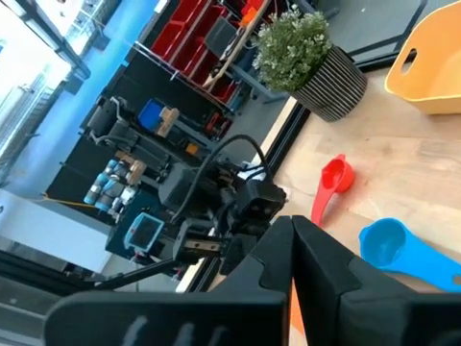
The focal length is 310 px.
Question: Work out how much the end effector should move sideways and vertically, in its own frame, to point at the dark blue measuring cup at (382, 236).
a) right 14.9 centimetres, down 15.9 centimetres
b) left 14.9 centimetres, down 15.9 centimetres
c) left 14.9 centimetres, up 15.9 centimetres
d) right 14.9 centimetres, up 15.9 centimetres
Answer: a)

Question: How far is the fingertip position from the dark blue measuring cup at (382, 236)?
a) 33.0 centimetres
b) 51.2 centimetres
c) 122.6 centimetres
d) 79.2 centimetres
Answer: a)

